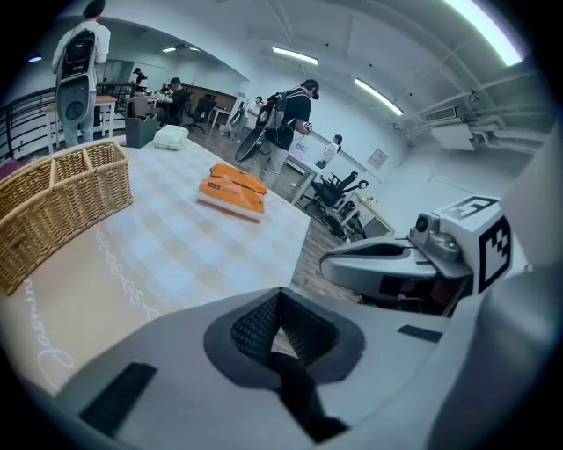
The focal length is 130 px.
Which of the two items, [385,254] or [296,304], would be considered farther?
[385,254]

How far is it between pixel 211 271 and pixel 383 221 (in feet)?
11.33

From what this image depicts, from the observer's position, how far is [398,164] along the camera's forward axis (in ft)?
10.05

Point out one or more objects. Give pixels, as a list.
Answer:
- holder (140, 130)

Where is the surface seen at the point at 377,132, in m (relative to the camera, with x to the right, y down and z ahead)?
(2.804, -2.686, 2.901)

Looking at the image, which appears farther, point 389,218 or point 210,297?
point 389,218

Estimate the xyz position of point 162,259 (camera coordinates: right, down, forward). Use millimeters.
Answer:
(-172, 51, 150)

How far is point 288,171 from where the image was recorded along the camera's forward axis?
382.0 centimetres

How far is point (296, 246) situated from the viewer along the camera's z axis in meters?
0.33

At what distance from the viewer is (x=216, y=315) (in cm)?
6.0

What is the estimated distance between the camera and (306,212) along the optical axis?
2462mm

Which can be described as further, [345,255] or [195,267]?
[195,267]

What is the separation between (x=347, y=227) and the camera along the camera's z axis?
297.9 cm

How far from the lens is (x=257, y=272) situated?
0.22 m

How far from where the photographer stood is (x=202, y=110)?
8.298 ft

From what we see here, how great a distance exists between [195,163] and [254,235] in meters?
0.34

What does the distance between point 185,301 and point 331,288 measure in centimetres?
152.6

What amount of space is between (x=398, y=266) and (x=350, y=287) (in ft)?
0.15
